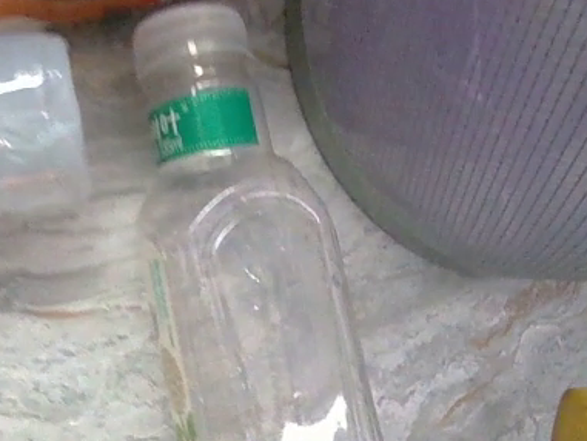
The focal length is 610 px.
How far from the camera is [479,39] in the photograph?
16.4 cm

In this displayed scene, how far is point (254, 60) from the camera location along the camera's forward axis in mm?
250

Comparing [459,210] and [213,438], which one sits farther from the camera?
[459,210]

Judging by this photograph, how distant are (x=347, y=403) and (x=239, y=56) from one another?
11.5cm

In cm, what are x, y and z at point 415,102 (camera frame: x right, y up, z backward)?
(3.9, 3.8, -19.6)

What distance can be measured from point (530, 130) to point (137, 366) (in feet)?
0.50

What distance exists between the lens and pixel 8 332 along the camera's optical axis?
200 mm

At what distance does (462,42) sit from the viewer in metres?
0.17

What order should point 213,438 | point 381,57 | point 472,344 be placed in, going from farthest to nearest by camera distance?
1. point 472,344
2. point 381,57
3. point 213,438

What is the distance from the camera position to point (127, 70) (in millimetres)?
227

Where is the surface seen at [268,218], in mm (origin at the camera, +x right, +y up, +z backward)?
(-8, 1, -184)

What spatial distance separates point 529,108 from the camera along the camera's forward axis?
164 mm

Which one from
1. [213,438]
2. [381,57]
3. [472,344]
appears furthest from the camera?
[472,344]

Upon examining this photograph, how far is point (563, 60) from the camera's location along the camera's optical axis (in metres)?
0.15

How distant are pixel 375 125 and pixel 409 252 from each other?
0.240 feet

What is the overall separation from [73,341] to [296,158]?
0.11 metres

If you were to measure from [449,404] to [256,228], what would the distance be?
0.462ft

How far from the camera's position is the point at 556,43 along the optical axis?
149 millimetres

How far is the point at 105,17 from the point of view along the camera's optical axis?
0.23m

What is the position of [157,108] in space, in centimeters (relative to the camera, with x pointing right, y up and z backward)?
(-4.4, 3.6, -19.4)

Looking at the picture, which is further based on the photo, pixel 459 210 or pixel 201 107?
pixel 459 210

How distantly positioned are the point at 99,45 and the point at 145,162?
4.8 cm

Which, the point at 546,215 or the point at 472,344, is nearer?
the point at 546,215
